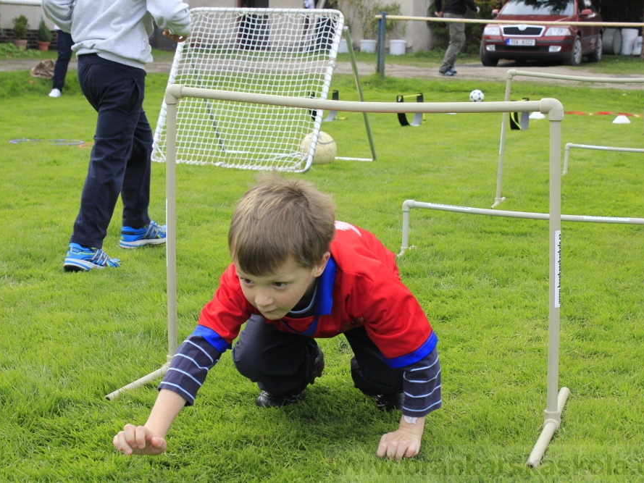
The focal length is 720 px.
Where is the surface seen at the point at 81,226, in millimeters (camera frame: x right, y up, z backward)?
(-1387, 88, -4123)

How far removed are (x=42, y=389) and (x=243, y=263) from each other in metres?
1.17

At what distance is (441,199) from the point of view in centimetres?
587

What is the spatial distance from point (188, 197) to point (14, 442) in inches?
146

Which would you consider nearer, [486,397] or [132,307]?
[486,397]

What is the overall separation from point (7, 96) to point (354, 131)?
22.1 feet

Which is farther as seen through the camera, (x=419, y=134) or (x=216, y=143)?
(x=419, y=134)

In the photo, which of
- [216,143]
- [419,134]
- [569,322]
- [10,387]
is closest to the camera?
[10,387]

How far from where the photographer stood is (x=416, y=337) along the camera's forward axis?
220 centimetres

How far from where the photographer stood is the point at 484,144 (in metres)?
8.88

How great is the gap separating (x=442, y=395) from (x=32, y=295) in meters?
2.20

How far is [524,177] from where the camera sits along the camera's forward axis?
6834 millimetres

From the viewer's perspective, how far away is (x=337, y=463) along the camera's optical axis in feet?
7.55

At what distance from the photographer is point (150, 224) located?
186 inches

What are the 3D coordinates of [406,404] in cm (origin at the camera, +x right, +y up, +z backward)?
(27, -52, -230)

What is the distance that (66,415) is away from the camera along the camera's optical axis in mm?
2552

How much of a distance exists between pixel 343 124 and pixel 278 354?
8770mm

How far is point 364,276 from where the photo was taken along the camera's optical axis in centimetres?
217

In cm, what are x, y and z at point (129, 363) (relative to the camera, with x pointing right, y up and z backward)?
(-80, -51, -296)

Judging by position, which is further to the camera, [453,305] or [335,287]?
[453,305]

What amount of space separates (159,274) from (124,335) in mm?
932

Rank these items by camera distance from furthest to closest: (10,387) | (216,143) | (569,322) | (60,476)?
(216,143), (569,322), (10,387), (60,476)

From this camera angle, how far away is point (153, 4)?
394 centimetres
